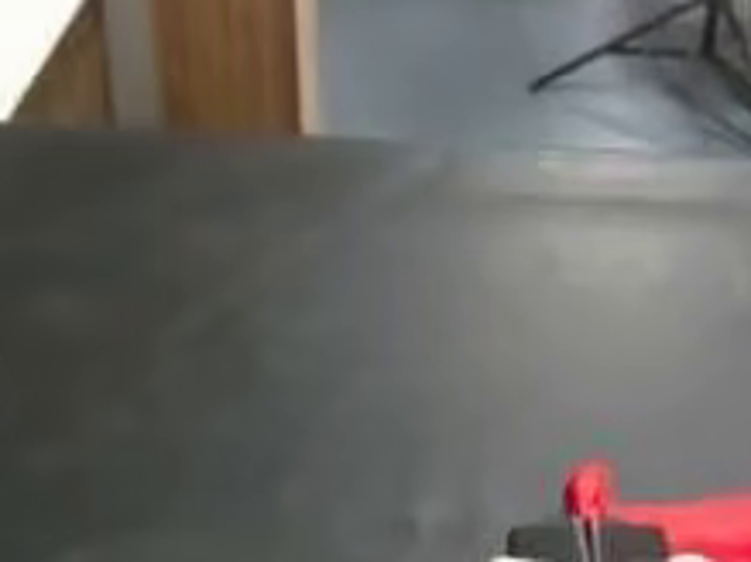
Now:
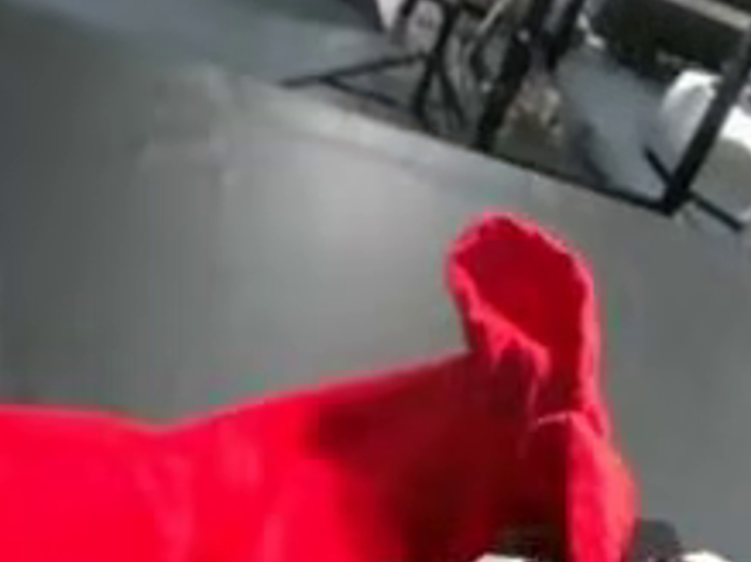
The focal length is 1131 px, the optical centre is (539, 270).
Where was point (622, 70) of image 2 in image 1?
out of view
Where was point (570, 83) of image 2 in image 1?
out of view
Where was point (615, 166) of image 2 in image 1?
out of view
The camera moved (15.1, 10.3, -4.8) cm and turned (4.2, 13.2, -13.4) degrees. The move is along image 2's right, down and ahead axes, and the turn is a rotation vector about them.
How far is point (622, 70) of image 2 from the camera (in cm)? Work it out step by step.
In image 1: out of view, so can't triangulate
Estimated depth ≈ 391.9 cm
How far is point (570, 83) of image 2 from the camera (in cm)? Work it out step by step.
In image 1: out of view, so can't triangulate
Estimated depth ≈ 354.3 cm
